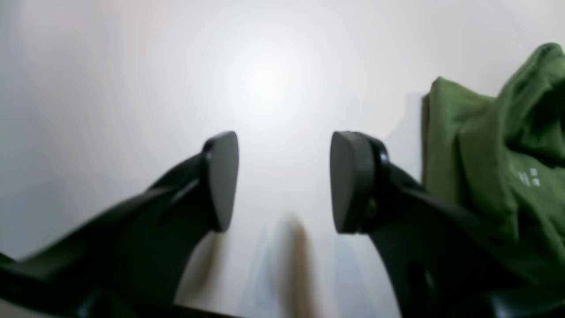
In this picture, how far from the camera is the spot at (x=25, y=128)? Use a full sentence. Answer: From the lens, the spot at (x=25, y=128) is about 0.151 m away.
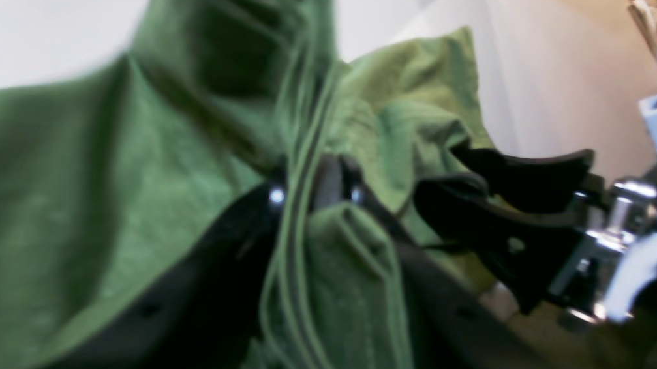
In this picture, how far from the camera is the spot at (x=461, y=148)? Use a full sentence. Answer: From the lens, the spot at (x=461, y=148) is about 0.243 m away.
